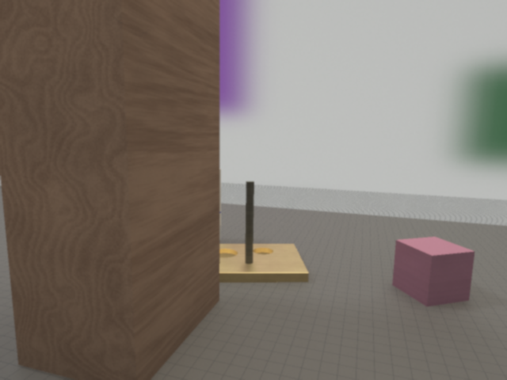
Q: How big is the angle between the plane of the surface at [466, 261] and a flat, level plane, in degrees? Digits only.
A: 90
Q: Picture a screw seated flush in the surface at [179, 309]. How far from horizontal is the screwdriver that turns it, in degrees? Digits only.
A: 0
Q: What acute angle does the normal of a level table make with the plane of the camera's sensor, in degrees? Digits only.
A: 9
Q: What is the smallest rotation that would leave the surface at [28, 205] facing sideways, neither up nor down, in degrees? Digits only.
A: 0
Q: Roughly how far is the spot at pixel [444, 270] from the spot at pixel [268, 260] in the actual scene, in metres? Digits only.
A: 0.133
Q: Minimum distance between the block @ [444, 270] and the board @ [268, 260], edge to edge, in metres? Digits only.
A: 0.065
